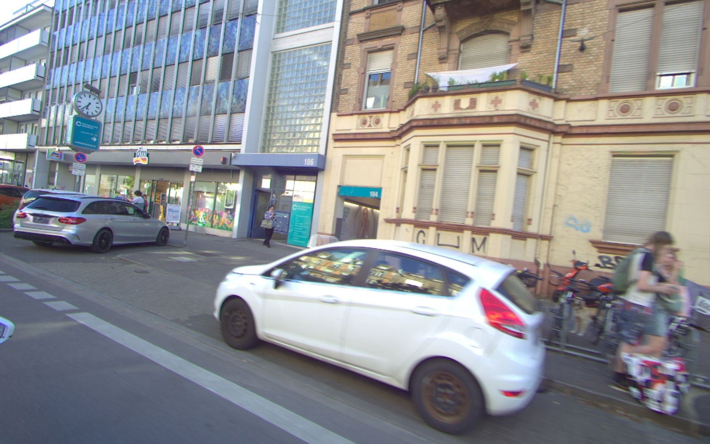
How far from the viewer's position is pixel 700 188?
8.78 meters

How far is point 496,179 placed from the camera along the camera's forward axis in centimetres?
1033

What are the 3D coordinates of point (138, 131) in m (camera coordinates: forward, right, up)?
(22.18, -13.29, 5.87)

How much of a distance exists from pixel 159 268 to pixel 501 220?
8.81m

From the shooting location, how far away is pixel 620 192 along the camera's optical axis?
977cm

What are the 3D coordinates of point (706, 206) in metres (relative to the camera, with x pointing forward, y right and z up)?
(8.72, 8.36, 0.58)

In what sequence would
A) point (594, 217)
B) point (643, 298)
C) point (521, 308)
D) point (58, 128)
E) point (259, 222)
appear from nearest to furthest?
1. point (521, 308)
2. point (643, 298)
3. point (594, 217)
4. point (259, 222)
5. point (58, 128)

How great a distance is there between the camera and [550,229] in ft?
33.7

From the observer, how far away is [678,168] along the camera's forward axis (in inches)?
356

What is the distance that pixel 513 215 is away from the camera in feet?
33.0

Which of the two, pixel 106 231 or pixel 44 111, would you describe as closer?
pixel 106 231

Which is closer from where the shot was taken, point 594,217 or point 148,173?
point 594,217

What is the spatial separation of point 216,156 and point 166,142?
5211 millimetres

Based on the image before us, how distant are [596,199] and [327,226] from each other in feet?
29.1

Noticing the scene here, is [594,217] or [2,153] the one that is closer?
[594,217]

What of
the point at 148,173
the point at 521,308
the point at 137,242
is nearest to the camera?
the point at 521,308

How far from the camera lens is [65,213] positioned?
8983 millimetres

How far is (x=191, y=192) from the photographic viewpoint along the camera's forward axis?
2041 cm

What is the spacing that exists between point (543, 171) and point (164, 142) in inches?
778

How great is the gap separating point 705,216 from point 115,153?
2671 cm

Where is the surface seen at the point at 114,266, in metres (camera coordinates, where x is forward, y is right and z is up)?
(8.39, -5.58, -0.76)

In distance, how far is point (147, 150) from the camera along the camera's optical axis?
69.7 ft

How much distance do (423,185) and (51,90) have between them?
3275 cm
